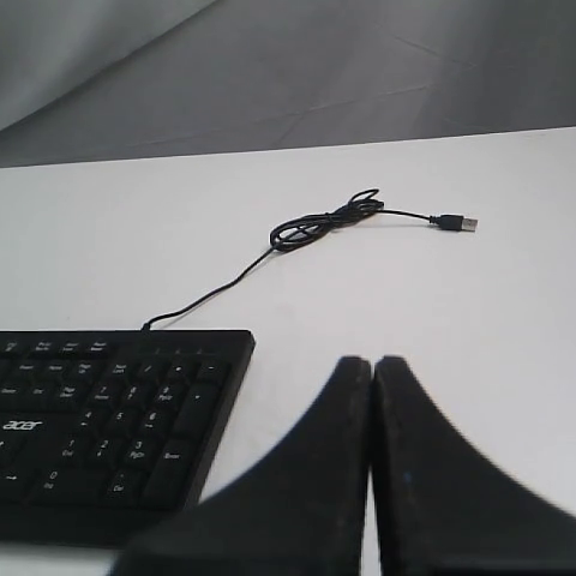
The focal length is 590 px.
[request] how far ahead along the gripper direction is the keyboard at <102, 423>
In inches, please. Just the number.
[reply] 7
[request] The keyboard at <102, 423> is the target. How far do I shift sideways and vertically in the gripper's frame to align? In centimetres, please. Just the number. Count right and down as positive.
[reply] (-14, 12)
